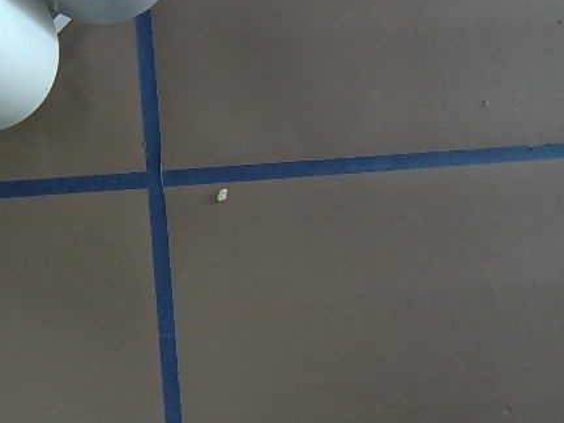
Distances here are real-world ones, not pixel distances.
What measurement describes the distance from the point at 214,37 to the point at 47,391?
0.23 meters

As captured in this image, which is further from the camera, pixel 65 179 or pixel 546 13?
pixel 546 13

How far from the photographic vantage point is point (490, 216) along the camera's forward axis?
381mm

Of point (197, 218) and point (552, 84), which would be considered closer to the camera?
point (197, 218)

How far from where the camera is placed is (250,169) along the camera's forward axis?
1.188 feet

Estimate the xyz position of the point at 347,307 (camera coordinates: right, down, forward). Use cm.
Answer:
(4.0, 5.8, 36.9)

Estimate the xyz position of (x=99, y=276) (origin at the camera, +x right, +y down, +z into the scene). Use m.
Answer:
(-0.106, 0.038, 0.350)

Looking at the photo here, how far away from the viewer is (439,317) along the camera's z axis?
0.38 metres

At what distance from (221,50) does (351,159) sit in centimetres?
10.2

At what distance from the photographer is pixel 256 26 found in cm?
36.3

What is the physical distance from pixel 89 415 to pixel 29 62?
0.21 m

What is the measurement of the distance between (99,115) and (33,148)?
4.3cm

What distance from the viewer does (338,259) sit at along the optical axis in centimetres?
36.9

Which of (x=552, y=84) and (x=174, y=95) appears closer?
(x=174, y=95)

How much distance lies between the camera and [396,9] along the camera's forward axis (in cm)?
37.5

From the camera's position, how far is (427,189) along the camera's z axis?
376mm

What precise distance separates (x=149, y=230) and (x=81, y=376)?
9.4cm

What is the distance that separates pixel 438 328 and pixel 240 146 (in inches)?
6.43

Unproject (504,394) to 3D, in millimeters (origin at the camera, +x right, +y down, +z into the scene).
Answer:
(137, 114, 381)

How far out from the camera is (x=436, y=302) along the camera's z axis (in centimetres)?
37.6

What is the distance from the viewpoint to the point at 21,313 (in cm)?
34.4
